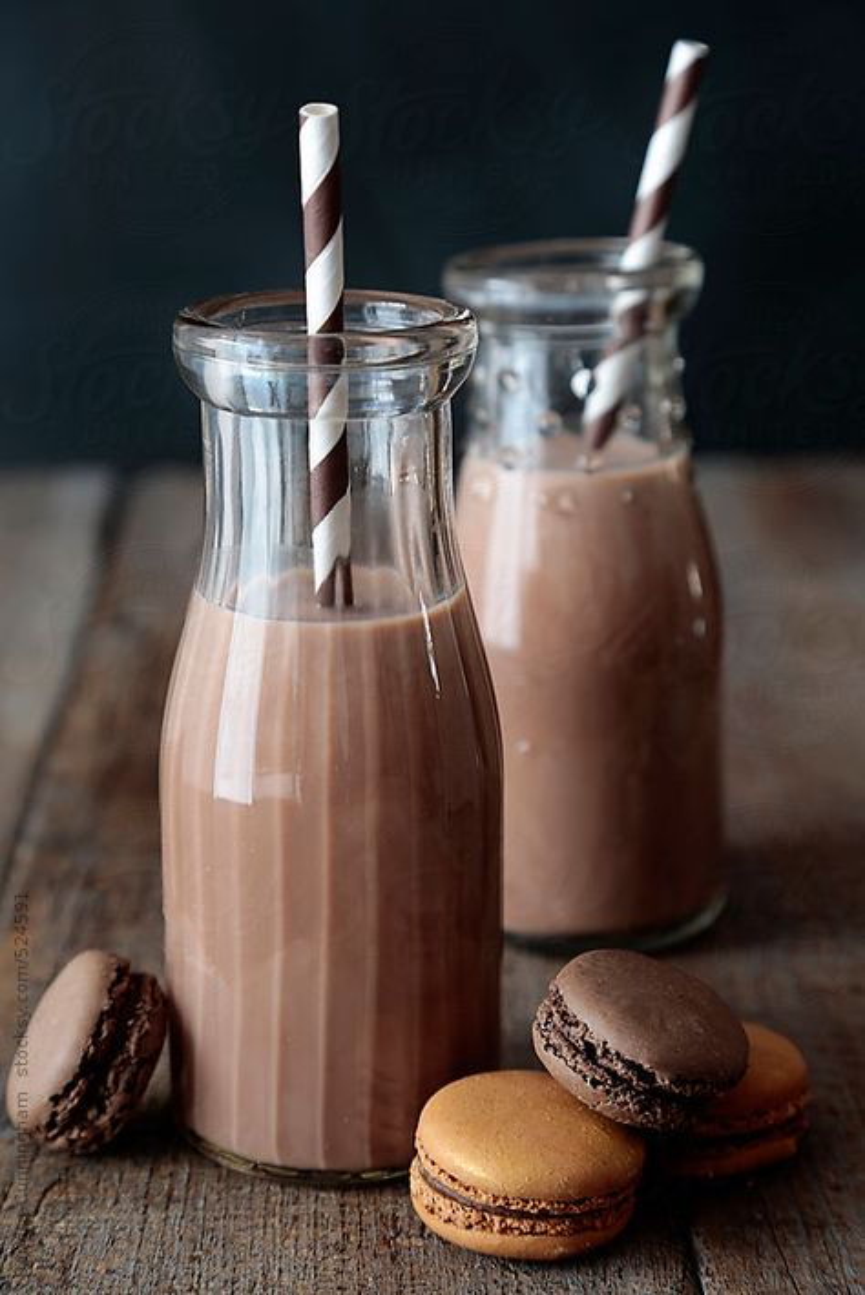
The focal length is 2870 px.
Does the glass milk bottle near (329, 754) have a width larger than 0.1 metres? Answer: no
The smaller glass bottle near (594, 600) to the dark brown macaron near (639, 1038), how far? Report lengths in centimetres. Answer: 12.4
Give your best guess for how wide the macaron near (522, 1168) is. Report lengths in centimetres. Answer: 3.7
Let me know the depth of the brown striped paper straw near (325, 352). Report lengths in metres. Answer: 0.462
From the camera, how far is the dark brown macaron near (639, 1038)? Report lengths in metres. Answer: 0.472
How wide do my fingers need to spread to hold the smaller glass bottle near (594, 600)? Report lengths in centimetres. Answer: 4.8
